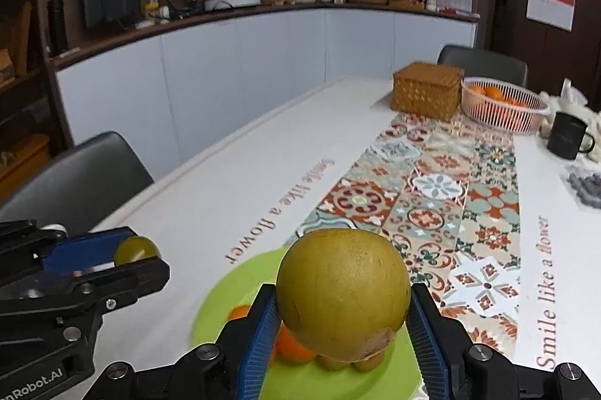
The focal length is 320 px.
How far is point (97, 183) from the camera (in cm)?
43.8
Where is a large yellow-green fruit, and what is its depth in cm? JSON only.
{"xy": [343, 287], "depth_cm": 9.8}
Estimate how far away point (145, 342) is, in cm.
26.4
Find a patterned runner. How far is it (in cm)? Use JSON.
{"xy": [432, 186], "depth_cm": 50.7}
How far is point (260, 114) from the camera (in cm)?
147.5
